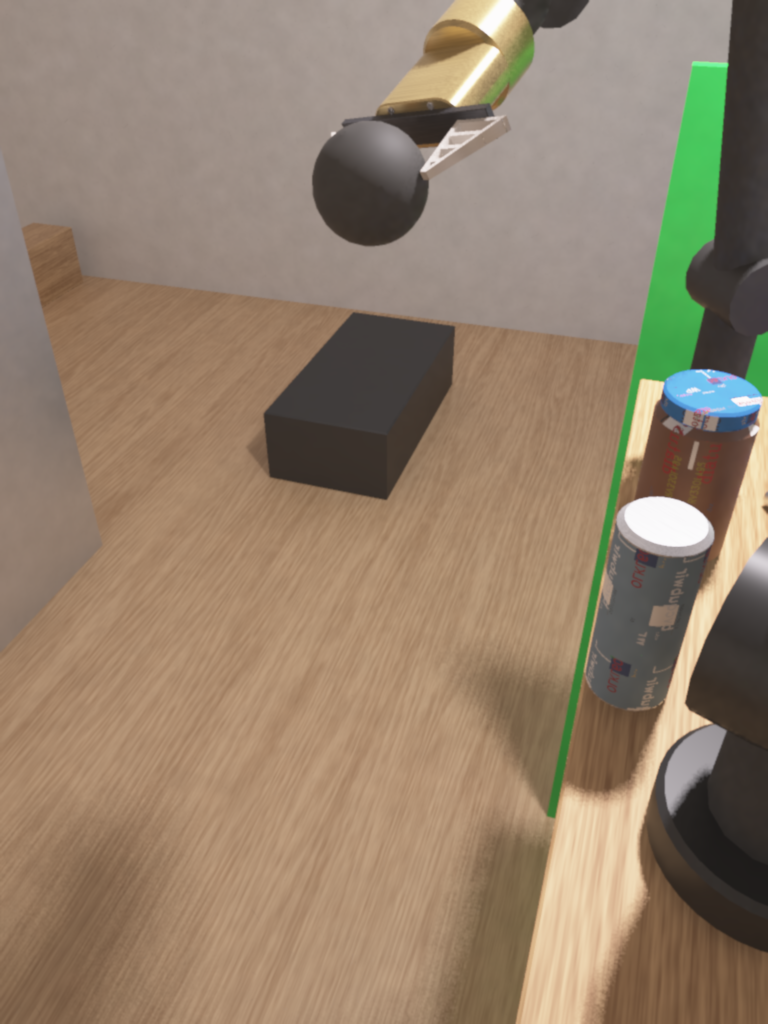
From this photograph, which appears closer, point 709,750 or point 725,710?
point 725,710

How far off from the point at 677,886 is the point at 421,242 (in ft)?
9.451

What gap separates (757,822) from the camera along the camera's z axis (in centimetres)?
40.6

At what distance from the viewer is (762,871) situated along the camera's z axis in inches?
16.25

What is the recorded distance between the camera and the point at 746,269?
62.1cm

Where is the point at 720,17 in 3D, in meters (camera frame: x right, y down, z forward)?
(0.961, -1.412, 2.423)

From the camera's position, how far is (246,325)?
318.5 cm

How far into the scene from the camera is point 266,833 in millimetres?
1493

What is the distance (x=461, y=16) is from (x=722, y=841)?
0.518 m

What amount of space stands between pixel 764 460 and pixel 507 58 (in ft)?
1.377

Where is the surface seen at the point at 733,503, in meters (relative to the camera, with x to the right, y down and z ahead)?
(0.255, -0.006, 0.620)

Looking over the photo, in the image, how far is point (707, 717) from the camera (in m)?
0.393

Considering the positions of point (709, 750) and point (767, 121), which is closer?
point (709, 750)

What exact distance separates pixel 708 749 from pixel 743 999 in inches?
4.78

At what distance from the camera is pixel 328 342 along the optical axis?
258.4 cm

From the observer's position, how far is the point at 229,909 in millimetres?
1383
